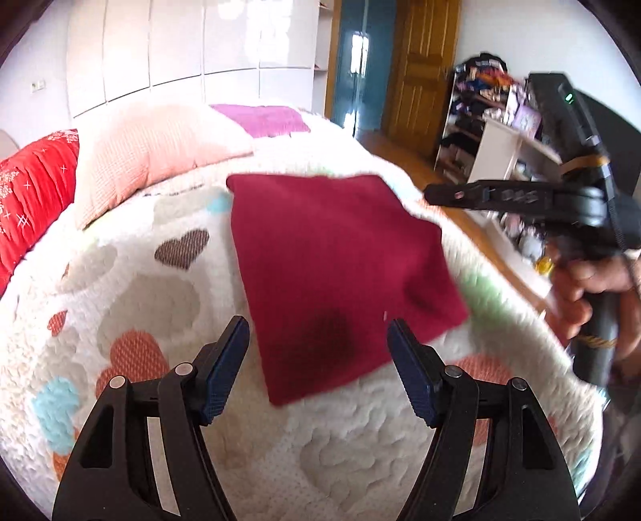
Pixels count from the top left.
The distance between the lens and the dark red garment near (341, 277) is 200 millimeters.
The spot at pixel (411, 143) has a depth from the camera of 2348 millimeters.
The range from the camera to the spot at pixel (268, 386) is 155 millimeters.
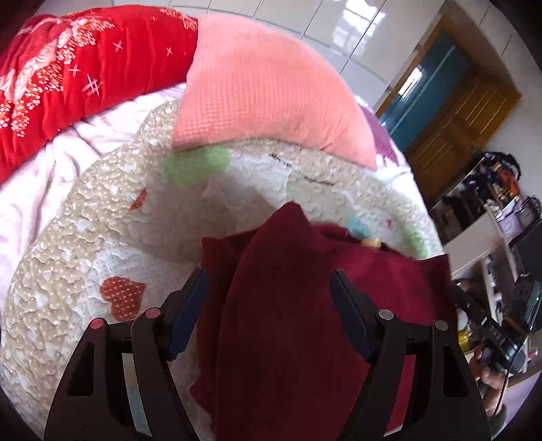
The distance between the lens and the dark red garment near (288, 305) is 158 millimeters.
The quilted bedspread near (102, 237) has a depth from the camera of 161 millimeters.
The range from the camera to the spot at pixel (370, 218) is 332 millimeters.
